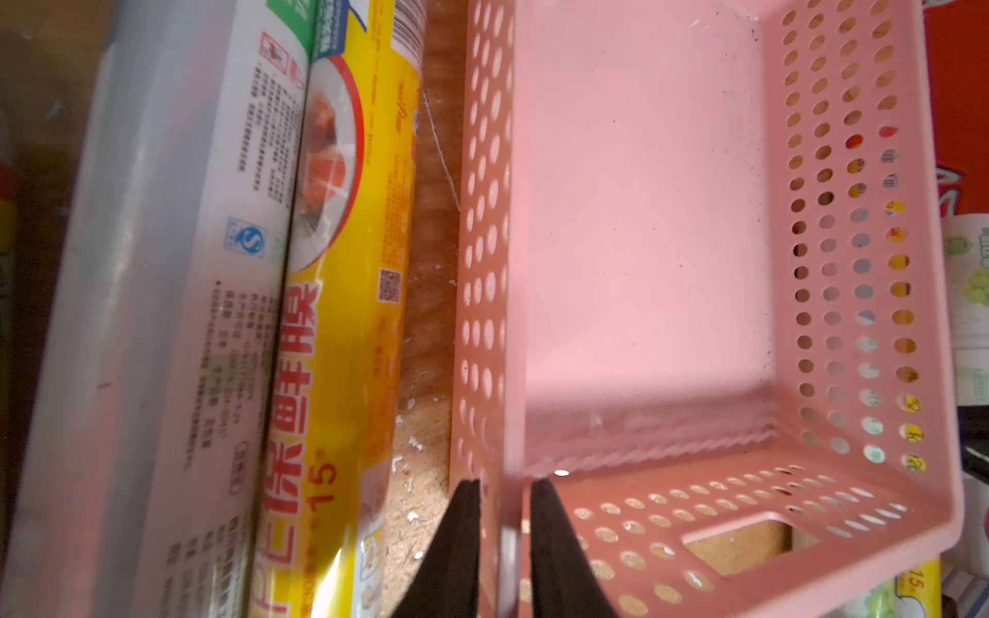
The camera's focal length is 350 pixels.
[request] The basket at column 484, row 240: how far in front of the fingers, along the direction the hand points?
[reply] roughly 5.2 cm
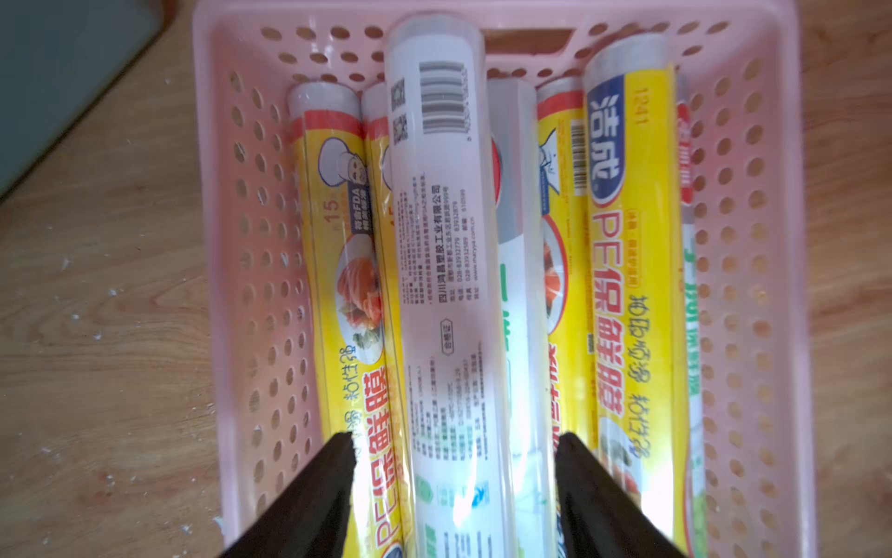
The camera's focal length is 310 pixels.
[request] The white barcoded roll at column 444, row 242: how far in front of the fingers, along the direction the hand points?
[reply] roughly 5.5 cm
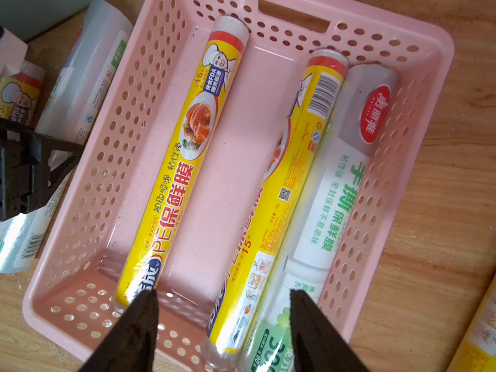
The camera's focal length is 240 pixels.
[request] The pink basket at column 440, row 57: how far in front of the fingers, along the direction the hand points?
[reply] roughly 13.9 cm
